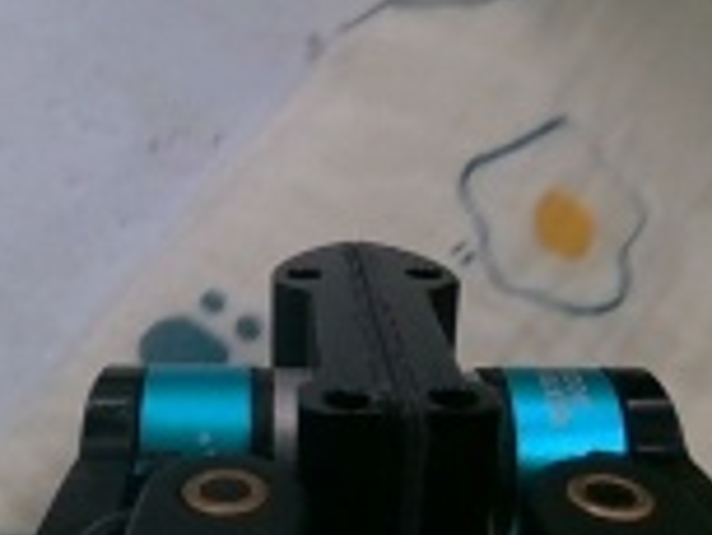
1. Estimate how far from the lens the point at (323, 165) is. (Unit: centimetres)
16.4 centimetres.
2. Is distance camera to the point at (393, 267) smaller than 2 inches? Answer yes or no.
No.
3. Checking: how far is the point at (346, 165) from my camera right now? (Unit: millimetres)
165 millimetres.
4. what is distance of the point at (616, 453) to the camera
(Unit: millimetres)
76 millimetres.
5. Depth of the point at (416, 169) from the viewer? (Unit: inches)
6.6 inches.
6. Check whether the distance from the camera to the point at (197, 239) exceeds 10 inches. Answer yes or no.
No.
